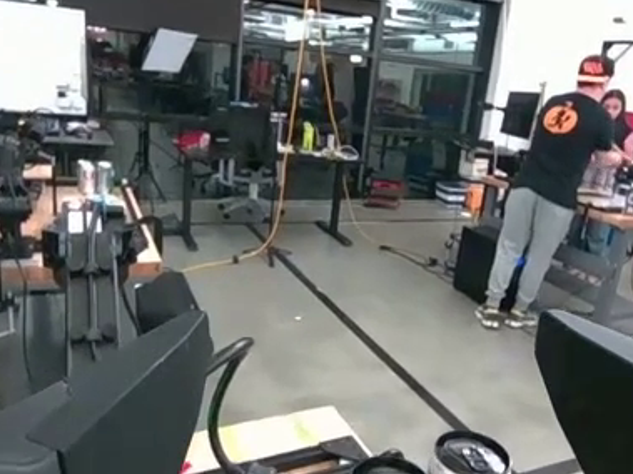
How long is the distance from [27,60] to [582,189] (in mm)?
3480

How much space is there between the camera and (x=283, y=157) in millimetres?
4658

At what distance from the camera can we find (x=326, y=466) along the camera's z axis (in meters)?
0.82

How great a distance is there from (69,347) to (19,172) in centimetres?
137.4

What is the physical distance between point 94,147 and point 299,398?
5.199 feet

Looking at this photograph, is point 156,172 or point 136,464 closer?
point 136,464

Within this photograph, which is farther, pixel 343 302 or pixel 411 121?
pixel 411 121

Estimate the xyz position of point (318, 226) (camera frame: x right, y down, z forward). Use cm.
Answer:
(2.1, -10.4, 530.0)

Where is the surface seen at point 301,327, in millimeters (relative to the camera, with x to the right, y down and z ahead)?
(-85, 532, 3189)

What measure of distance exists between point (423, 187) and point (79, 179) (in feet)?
14.26

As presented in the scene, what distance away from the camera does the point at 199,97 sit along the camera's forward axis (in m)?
4.63

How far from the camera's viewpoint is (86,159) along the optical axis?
2.67 metres

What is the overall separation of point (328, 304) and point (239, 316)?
1.979ft

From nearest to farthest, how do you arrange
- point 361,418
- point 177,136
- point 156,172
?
point 361,418 < point 177,136 < point 156,172

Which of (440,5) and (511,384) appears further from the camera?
(440,5)

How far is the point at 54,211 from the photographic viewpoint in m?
1.95

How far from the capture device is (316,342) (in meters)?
3.04

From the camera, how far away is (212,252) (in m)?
4.33

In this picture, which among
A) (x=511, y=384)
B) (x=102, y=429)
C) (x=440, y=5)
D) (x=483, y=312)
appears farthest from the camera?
(x=440, y=5)

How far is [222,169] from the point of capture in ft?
16.25

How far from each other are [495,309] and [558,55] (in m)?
3.01

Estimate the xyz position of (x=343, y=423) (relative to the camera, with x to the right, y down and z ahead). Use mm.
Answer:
(47, 322, 937)

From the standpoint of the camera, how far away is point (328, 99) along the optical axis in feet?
16.47
